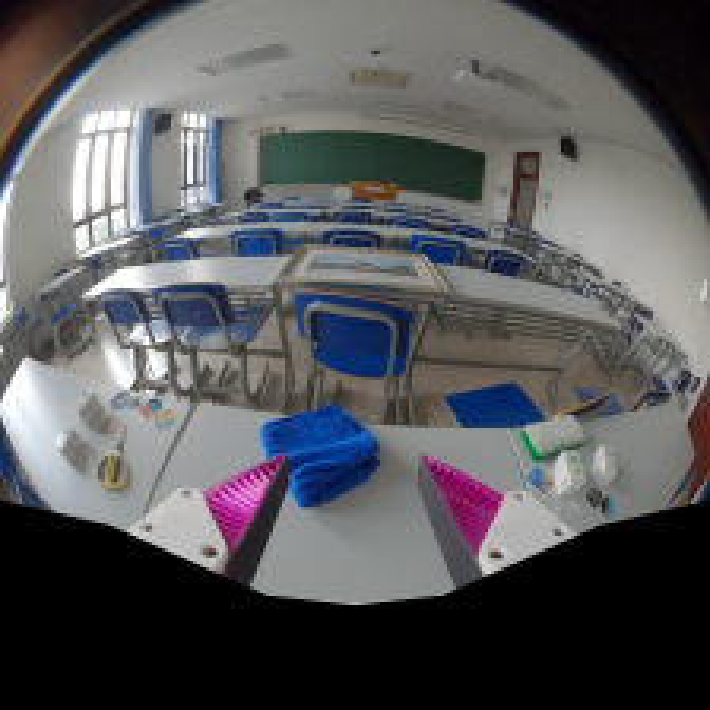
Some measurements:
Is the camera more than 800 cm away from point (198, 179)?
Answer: No.
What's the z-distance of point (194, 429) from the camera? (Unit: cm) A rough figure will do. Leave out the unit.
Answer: 42
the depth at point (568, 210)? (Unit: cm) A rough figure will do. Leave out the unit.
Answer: 340
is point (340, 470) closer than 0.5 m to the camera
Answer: Yes.
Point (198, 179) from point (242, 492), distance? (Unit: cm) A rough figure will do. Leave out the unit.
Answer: 732
